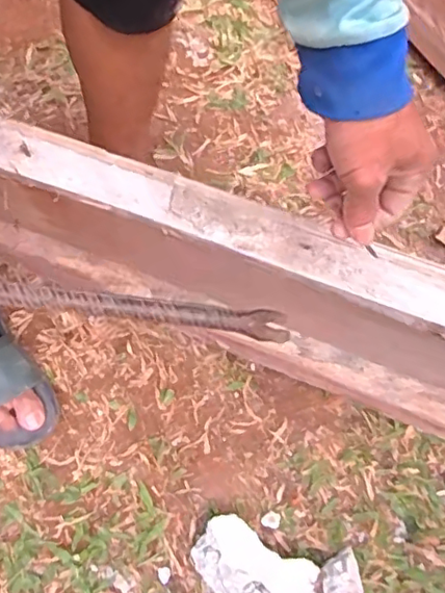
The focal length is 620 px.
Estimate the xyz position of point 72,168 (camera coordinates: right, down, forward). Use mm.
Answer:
(-134, -115, 551)

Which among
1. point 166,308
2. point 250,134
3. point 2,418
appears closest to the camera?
point 166,308

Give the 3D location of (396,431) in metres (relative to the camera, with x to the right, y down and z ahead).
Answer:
(0.229, 0.177, 0.821)

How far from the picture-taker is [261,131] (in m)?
1.00

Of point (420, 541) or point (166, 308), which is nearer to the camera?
point (166, 308)

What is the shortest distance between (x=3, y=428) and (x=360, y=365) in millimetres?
430

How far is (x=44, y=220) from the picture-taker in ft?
2.44

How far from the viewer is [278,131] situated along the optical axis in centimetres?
101.8

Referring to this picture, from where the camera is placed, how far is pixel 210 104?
1.01m

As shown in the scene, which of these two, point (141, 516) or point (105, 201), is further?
point (141, 516)

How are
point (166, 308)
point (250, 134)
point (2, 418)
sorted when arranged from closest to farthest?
point (166, 308) → point (2, 418) → point (250, 134)

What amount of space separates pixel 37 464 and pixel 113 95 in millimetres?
446

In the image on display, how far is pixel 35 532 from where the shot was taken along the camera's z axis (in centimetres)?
73.5

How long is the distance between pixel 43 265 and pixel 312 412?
0.40m

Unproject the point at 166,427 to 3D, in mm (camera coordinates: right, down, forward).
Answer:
(-70, 163, 781)

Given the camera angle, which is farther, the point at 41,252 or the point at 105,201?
the point at 41,252

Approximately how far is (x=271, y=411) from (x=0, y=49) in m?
0.76

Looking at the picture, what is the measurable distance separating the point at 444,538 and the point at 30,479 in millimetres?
511

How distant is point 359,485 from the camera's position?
0.79 metres

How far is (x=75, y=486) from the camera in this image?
0.75 metres

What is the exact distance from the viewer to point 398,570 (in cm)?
74.9

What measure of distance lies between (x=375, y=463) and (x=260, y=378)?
18.1 cm

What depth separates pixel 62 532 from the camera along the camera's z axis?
29.13 inches
